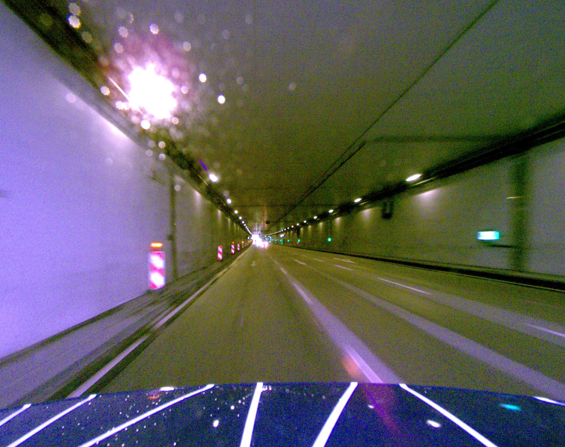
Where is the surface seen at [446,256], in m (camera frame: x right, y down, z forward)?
(8.13, 1.69, 14.63)

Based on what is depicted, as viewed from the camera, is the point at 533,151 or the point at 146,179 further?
the point at 533,151

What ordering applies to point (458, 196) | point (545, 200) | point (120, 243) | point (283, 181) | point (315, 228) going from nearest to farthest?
point (120, 243) < point (545, 200) < point (458, 196) < point (283, 181) < point (315, 228)

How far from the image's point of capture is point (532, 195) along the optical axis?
34.0 feet

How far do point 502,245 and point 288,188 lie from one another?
11.6 m

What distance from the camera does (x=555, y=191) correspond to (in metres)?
9.61

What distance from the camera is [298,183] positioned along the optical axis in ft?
57.1

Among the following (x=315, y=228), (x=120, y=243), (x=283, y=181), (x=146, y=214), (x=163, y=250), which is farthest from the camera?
(x=315, y=228)

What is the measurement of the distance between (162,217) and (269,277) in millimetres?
5346

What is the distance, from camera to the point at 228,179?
15450 millimetres

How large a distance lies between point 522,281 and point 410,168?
7736 mm

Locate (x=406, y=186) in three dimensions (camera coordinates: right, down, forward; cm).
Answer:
(721, -215, 1742)

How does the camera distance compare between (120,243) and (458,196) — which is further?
(458,196)

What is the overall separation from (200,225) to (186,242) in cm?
307

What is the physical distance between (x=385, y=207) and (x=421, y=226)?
4.19 m

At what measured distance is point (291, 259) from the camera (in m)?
23.0

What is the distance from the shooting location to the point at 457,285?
335 inches

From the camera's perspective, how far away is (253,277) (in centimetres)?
1264

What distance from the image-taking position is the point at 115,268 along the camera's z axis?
19.4 ft

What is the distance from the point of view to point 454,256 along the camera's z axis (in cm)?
1410

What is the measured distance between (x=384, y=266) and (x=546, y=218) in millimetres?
6160

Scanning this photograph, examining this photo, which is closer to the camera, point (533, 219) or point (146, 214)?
point (146, 214)

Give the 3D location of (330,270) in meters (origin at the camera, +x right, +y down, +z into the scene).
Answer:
(2.25, 2.30, 13.53)
